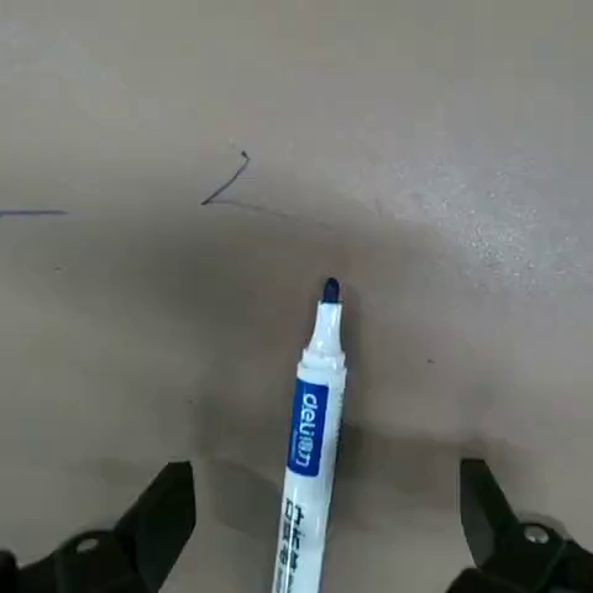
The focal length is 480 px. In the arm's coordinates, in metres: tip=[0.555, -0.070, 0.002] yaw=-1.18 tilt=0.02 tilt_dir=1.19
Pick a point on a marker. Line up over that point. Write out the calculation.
Marker: pixel (309, 421)
Going straight down, the gripper lands at: (331, 466)
Offset right in the image ≈ -0.005 m
Offset up in the image ≈ 0.020 m
Image right, in the arm's axes = (cos(yaw), sin(yaw)) = (cos(-1.18), sin(-1.18)) = (0.381, -0.925)
Image up, in the arm's axes = (-sin(yaw), cos(yaw)) = (0.925, 0.381)
Move = offset right × image right + offset up × image up = -0.005 × (0.381, -0.925) + 0.020 × (0.925, 0.381) = (0.017, 0.012) m
Target = tip + move = (0.555, -0.070) + (0.017, 0.012) = (0.572, -0.058) m
Length of the move = √(0.017² + 0.012²) = 0.021 m
Lined up to begin with (within 0.02 m)? 0.021 ≥ 0.02, so no
